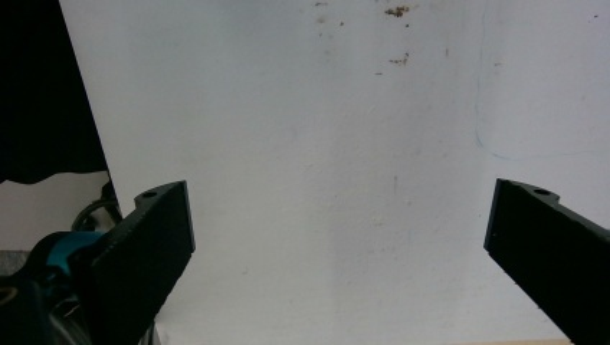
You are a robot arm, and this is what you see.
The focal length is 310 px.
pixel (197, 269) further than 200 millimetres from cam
yes
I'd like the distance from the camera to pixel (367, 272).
approximately 290 millimetres
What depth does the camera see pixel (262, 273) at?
approximately 291 millimetres
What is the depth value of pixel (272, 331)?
approximately 312 millimetres
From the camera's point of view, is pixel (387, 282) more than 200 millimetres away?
yes
